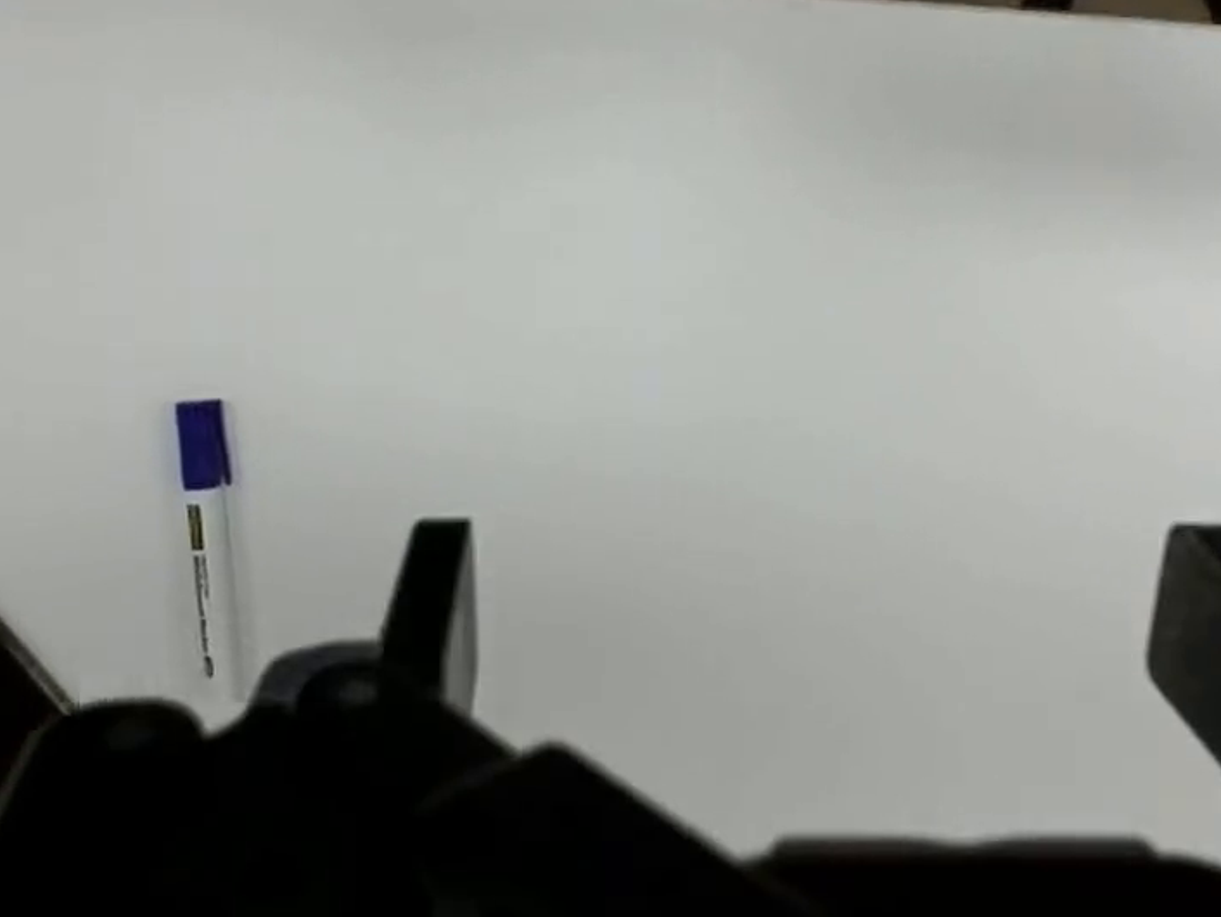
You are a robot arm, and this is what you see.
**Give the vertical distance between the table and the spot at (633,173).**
It's 0.0 centimetres up.

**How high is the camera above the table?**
It's 55.7 centimetres up.

